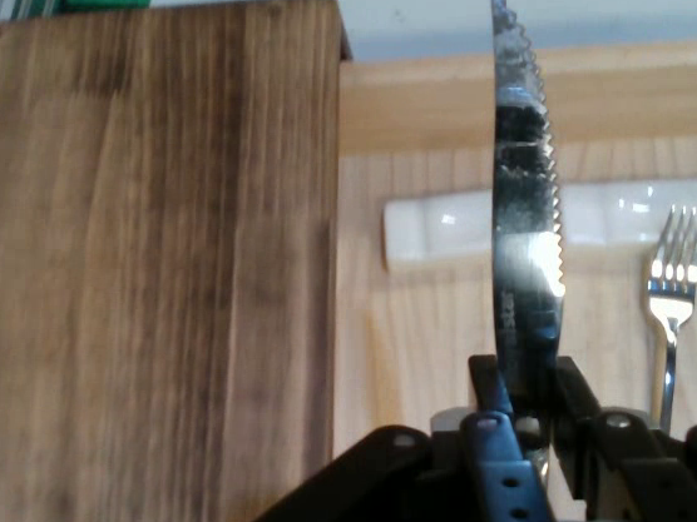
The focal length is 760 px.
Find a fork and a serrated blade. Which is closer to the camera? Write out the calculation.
Fork: at (675, 274), depth ~ 44.6 cm
Serrated blade: at (527, 259), depth ~ 17.1 cm
Depths: 17.1 < 44.6
Closer: serrated blade
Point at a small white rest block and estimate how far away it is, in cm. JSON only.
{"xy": [434, 230], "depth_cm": 46.7}
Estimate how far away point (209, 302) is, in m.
0.375
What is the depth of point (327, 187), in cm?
38.5
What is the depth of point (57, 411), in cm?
36.8
